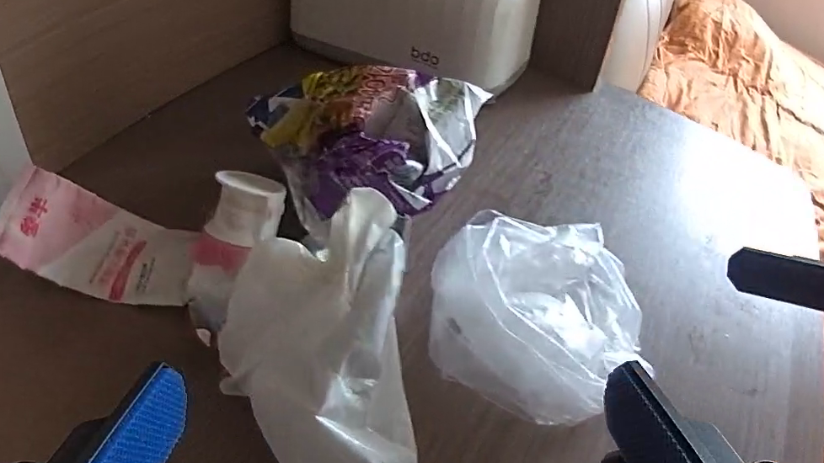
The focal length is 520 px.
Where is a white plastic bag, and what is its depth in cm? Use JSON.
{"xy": [329, 382], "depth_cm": 15.0}
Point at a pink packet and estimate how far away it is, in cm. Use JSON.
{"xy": [84, 239], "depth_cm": 21.8}
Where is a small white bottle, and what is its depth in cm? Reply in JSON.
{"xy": [236, 231], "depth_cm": 20.1}
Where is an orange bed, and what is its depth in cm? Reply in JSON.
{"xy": [810, 113], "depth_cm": 108.3}
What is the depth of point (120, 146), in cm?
28.3
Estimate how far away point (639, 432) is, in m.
0.089
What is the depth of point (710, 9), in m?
1.306
